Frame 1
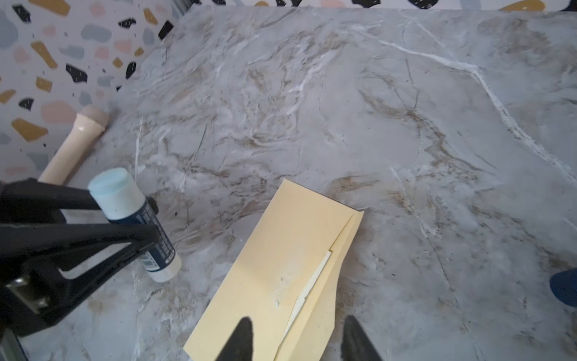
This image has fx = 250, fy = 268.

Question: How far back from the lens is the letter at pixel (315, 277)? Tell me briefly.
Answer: Somewhere near 26.1 cm.

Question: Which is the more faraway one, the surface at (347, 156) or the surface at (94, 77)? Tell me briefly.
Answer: The surface at (94, 77), I'd say.

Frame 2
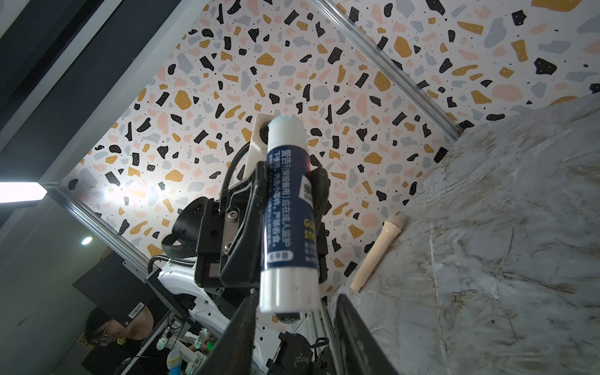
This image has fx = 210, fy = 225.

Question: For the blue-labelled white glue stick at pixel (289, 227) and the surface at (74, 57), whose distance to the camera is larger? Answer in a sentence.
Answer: The surface at (74, 57) is more distant.

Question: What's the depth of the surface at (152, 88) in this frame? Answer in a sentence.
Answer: Its depth is about 75.4 cm.

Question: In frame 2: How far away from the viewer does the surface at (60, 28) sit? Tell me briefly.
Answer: 143.5 cm, roughly.

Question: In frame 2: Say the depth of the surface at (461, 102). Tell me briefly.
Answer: Maybe 65.0 cm.

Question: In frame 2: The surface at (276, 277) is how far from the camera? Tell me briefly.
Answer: Maybe 8.8 cm.

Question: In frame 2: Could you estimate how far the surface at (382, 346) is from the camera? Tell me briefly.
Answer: About 41.6 cm.

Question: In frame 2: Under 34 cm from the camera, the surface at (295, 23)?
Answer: no

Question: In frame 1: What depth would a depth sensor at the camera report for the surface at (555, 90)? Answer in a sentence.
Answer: The depth is 27.1 cm.

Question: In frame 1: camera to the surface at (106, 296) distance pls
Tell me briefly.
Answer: Approximately 34.5 cm.

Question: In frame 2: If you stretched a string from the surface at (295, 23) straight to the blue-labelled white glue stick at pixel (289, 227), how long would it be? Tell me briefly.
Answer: About 85.8 cm apart.

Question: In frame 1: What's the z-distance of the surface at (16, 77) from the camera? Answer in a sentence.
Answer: I'd say 53.0 cm.

